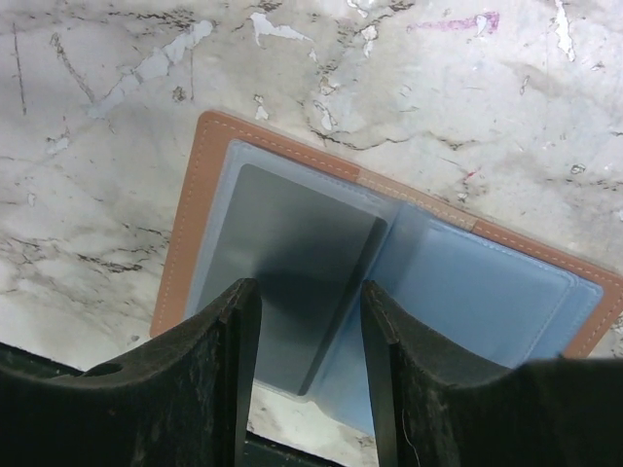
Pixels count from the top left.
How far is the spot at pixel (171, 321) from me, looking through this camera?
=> ~18.9 cm.
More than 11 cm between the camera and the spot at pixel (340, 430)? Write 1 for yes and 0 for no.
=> 1
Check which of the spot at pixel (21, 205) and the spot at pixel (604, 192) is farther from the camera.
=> The spot at pixel (21, 205).
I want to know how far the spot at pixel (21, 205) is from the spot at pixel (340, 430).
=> ~17.2 cm.
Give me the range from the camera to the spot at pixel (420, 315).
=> ~15.9 cm.
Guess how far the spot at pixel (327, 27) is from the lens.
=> ~13.3 cm.
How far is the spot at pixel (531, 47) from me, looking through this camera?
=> ~12.3 cm.
